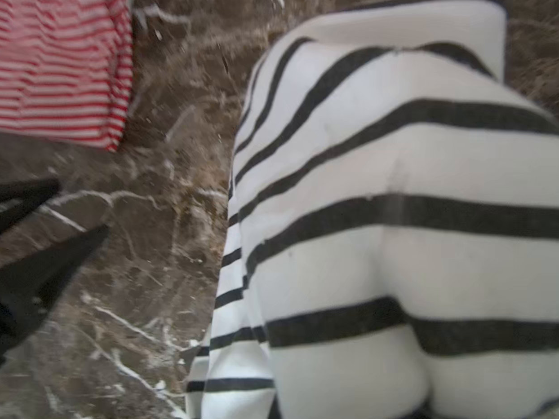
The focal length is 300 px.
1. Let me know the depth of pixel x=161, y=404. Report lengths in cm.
Around 30.0 centimeters
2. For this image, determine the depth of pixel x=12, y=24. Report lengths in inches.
Around 13.8 inches
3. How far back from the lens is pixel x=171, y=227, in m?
Around 0.290 meters
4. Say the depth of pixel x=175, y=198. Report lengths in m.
Around 0.288 meters
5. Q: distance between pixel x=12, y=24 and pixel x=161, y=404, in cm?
Around 39.6 centimeters
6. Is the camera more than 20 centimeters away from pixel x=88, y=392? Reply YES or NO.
YES
